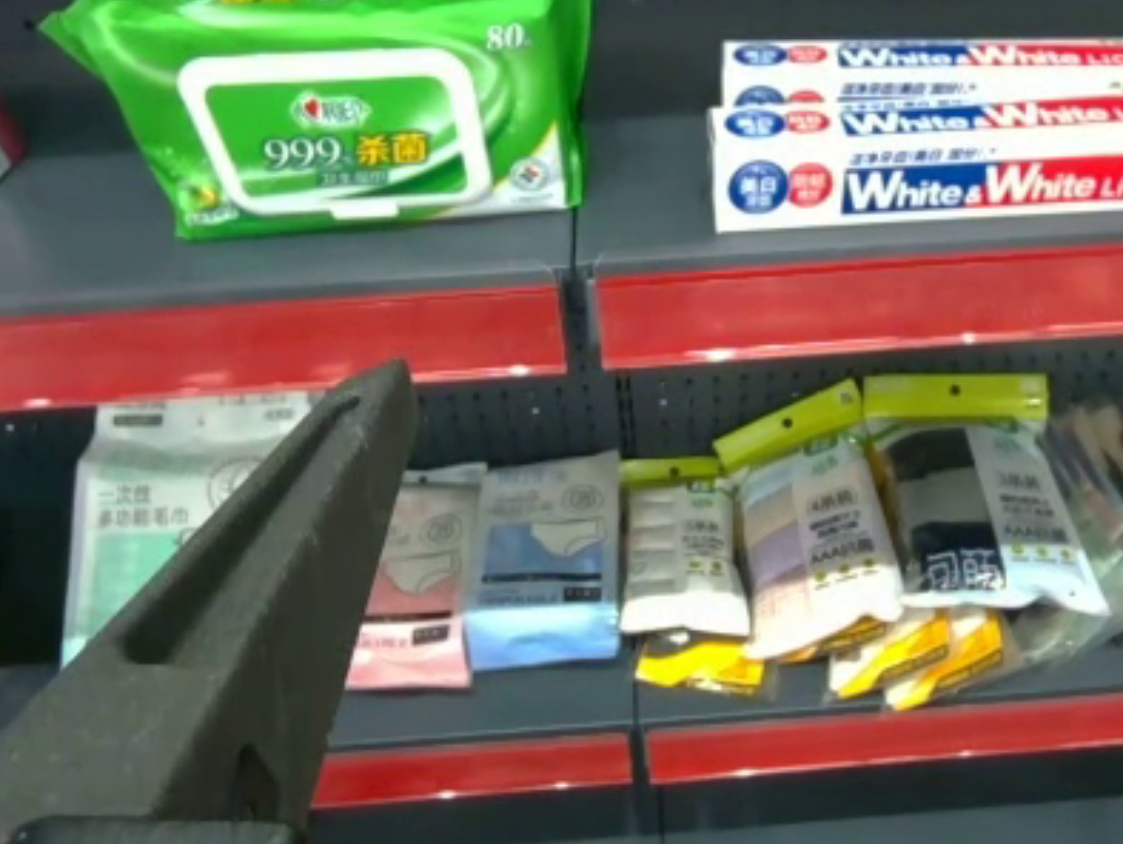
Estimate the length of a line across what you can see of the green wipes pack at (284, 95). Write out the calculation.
Real size ≈ 17.9 cm
Endpoints: (121, 103), (580, 81)
Size in the image = √((580 - 121)² + (103 - 81)²) = 460 px
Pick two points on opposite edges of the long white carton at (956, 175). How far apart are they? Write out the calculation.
Real size ≈ 4.5 cm
Endpoints: (953, 107), (958, 218)
Size in the image = √((958 - 953)² + (218 - 107)²) = 111 px
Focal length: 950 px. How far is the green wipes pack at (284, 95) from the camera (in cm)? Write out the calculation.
Distance from the camera = focal length · real size / size in the image = 950 · 17.9 / 460 = 37.0 cm
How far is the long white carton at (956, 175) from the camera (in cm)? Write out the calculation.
Distance from the camera = focal length · real size / size in the image = 950 · 4.5 / 111 = 38.5 cm
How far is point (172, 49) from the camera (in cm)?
35.3
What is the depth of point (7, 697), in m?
0.742
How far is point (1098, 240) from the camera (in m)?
0.395
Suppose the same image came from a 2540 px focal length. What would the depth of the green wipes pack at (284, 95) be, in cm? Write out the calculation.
Distance from the camera = focal length · real size / size in the image = 2540 · 17.9 / 460 = 98.8 cm
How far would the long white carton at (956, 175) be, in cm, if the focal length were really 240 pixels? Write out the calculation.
Distance from the camera = focal length · real size / size in the image = 240 · 4.5 / 111 = 9.7 cm
